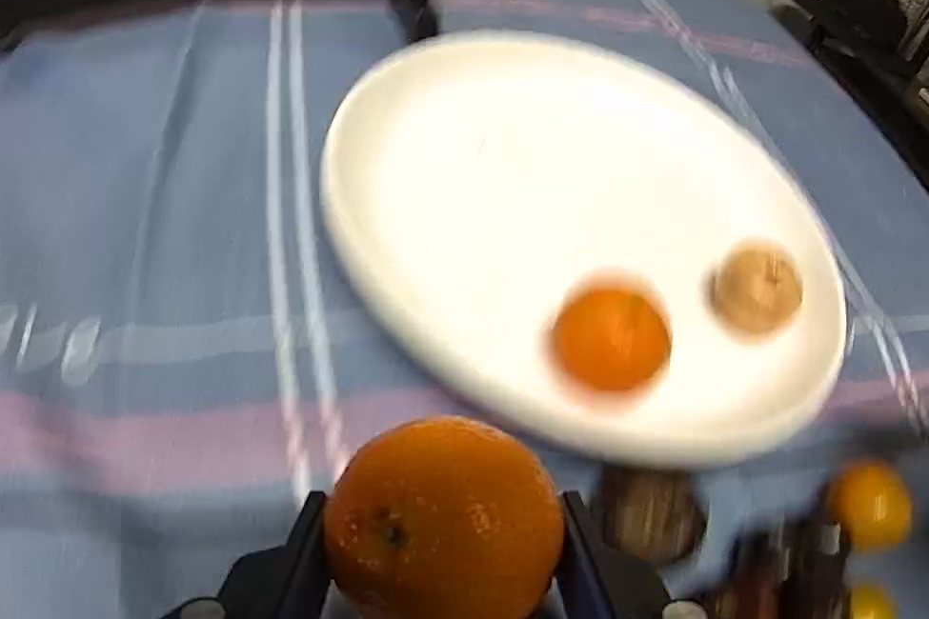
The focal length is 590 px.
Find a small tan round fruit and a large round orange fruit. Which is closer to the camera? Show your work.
Small tan round fruit: at (758, 292), depth ≈ 23.0 cm
Large round orange fruit: at (444, 532), depth ≈ 9.4 cm
Comparison: 9.4 < 23.0
Closer to the camera: large round orange fruit
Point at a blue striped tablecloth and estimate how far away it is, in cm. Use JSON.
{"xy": [13, 494], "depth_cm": 15.7}
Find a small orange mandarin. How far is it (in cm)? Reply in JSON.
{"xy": [614, 337], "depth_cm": 19.4}
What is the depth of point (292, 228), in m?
0.243
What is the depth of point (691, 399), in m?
0.225
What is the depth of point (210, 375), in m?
0.202
